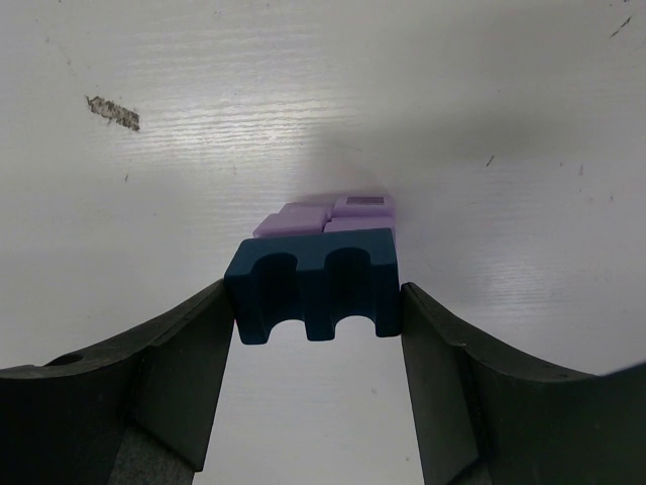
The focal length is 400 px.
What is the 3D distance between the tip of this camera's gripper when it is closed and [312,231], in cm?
2.8

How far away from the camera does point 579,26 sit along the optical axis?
0.18 metres

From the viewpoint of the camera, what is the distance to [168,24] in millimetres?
199

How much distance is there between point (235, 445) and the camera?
0.29 metres

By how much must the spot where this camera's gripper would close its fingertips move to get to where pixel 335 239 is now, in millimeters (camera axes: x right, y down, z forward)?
(7, -19, 0)

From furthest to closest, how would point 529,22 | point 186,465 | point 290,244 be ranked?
point 529,22 > point 290,244 > point 186,465

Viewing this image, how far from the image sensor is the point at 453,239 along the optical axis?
8.76 inches

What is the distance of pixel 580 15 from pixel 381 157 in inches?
4.39

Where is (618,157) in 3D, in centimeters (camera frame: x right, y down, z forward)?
(14.6, -4.2, 20.0)

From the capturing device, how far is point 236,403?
27.5 centimetres

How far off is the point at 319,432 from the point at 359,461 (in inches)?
1.46

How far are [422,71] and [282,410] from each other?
0.756 ft

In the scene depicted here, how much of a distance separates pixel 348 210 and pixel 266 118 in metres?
0.07

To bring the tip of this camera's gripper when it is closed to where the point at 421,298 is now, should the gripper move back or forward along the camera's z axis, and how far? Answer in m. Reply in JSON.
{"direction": "back", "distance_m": 0.027}

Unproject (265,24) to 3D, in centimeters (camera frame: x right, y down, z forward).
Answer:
(-3.3, -10.7, 19.5)

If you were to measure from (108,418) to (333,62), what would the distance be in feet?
0.60

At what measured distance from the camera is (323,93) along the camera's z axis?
203 millimetres

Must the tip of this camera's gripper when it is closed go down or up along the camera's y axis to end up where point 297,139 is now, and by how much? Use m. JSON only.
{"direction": "up", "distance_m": 0.072}

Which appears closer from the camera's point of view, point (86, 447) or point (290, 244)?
point (86, 447)

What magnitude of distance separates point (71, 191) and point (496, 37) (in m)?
0.25

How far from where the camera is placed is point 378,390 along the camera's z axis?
260 millimetres

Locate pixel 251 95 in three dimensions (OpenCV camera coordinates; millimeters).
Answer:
(-42, -76, 207)

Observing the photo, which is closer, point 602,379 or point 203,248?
point 602,379

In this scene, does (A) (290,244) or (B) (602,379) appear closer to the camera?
(B) (602,379)

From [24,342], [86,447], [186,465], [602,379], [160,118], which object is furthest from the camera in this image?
[24,342]

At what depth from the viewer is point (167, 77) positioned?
0.682ft

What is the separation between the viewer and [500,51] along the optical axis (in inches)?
7.46
